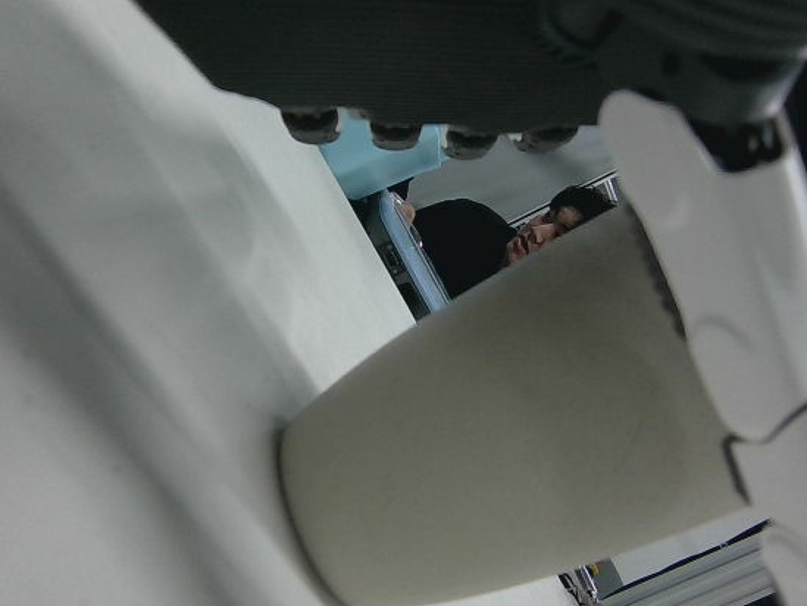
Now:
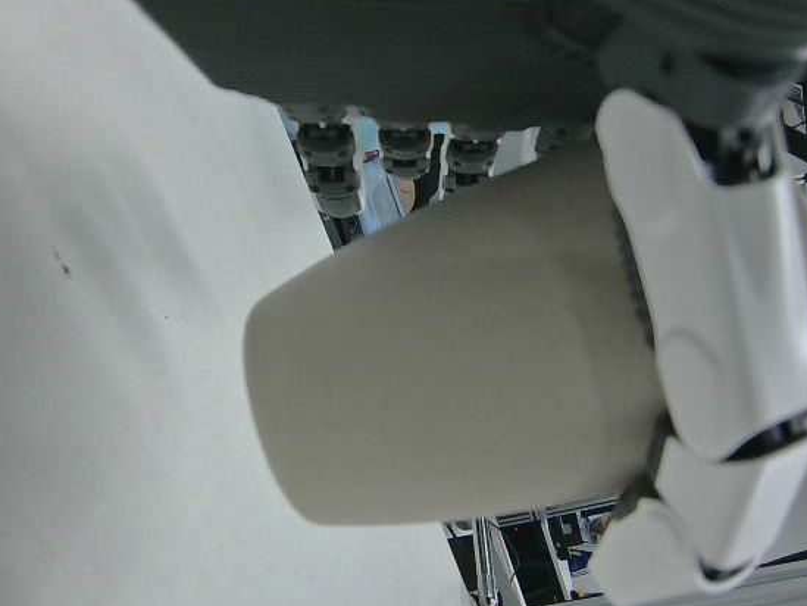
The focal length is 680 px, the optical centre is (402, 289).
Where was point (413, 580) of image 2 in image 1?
[549, 598]
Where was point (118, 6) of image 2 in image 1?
[251, 125]
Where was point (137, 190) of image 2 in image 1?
[330, 310]
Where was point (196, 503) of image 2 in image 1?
[467, 604]
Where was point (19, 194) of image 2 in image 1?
[302, 359]
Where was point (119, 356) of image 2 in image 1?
hidden
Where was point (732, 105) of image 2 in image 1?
on the gripper
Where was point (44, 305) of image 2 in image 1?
hidden
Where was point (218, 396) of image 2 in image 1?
hidden
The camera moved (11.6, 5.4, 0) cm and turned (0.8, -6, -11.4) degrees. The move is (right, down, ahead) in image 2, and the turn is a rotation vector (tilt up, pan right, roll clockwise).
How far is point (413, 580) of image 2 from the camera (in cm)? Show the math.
Same point in image 1: (549, 598)
Lens distortion: small
With the camera's turn undone = (549, 598) rotated by (-0.8, 6, 11.4) degrees = (558, 648)
Shift in x = 558 - 413 = 145 px
Pixels from centre = 558 - 402 = 156 px
Depth = (focal length * move right - pixels from centre * move ahead) / shift = (680 * 11.6 - 156 * 0) / 145 = (7888 - 0) / 145 = 7888 / 145 = 54.4 cm
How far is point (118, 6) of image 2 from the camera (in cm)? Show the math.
Same point in image 1: (251, 125)
Lens distortion: small
With the camera's turn undone = (251, 125) rotated by (-0.8, 6, 11.4) degrees = (358, 118)
Shift in x = 358 - 118 = 240 px
Pixels from centre = 358 - 402 = -44 px
Depth = (focal length * move right - pixels from centre * move ahead) / shift = (680 * 11.6 - (-44) * 0) / 240 = (7888 - 0) / 240 = 7888 / 240 = 32.9 cm
